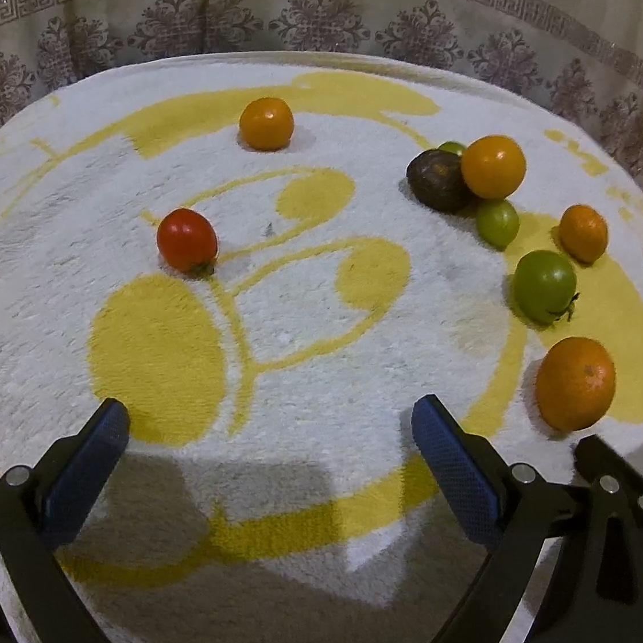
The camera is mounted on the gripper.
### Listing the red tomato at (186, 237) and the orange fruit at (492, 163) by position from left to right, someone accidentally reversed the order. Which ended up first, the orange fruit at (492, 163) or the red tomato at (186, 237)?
the orange fruit

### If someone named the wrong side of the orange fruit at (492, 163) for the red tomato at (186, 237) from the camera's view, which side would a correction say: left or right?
left

